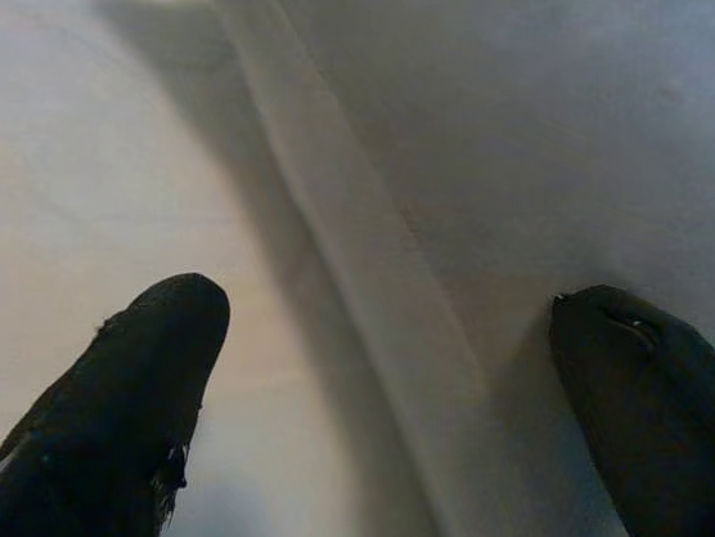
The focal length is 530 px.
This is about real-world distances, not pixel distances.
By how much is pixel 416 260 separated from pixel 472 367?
27 millimetres

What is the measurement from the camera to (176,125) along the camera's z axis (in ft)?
0.860

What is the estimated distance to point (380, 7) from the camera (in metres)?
0.136

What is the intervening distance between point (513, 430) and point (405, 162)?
2.51 inches

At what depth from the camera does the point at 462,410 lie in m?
0.109

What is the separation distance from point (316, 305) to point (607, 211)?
5.99 inches

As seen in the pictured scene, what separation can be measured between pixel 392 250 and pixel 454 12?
0.058 metres

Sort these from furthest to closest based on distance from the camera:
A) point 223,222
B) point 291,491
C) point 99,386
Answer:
1. point 223,222
2. point 291,491
3. point 99,386

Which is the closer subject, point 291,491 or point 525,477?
point 525,477

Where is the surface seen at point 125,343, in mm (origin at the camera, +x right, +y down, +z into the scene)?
(-32, 10, 72)

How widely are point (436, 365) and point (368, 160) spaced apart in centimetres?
5.3

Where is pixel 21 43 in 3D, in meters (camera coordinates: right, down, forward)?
(-0.168, -0.113, 0.257)

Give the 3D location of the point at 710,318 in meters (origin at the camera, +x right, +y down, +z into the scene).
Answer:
(0.063, 0.009, 0.095)

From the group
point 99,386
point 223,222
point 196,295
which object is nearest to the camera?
point 99,386

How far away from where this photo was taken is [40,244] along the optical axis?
208mm

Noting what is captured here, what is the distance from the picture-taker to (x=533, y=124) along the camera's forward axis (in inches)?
4.41

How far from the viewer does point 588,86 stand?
0.353 ft

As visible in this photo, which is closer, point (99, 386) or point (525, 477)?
point (99, 386)

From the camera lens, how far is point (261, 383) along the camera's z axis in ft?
0.689

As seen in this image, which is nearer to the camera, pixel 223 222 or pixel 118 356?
pixel 118 356

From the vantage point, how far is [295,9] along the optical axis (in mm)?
156

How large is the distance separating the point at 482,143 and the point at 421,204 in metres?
0.019

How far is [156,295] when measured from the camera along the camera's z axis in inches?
3.43
